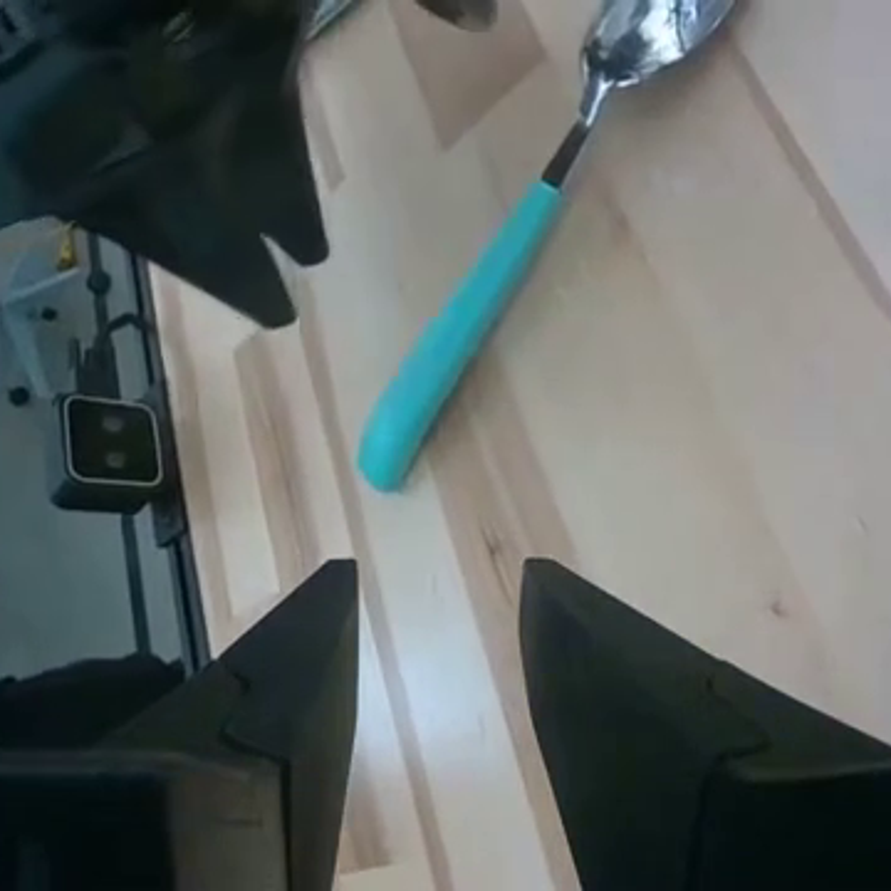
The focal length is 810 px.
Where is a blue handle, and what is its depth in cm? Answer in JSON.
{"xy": [444, 350], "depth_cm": 24.7}
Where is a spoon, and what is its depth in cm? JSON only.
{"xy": [619, 60], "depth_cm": 21.8}
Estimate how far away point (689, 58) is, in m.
0.210
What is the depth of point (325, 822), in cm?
7.8
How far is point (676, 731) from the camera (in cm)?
6.3
